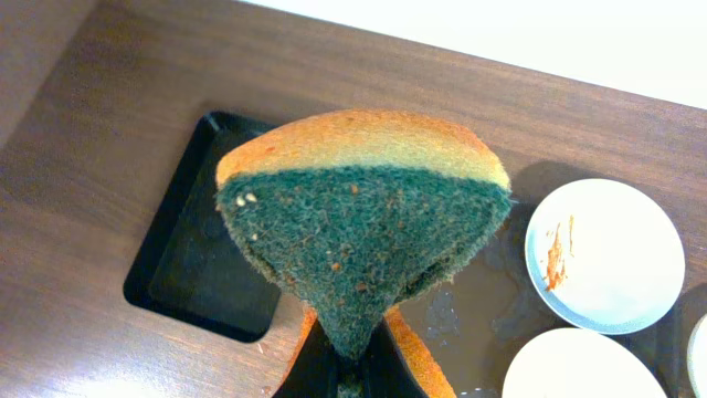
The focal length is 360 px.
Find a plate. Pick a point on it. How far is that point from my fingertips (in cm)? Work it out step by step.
Where the fingertips would meet: pixel (351, 326), depth ≈ 9.5 cm
Plate: pixel (604, 255), depth ≈ 45.3 cm
Forward = object depth - fingertip depth = 45.3 - 9.5 = 35.8 cm
Right of the fingertips ≈ 32.0 cm
Down from the fingertips ≈ 3.8 cm
Distance = √(forward² + right² + down²) = √(35.8² + 32.0² + 3.8²) = 48.2 cm
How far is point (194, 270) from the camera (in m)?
0.465
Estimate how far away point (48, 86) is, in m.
0.558
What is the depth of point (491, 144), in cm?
51.6
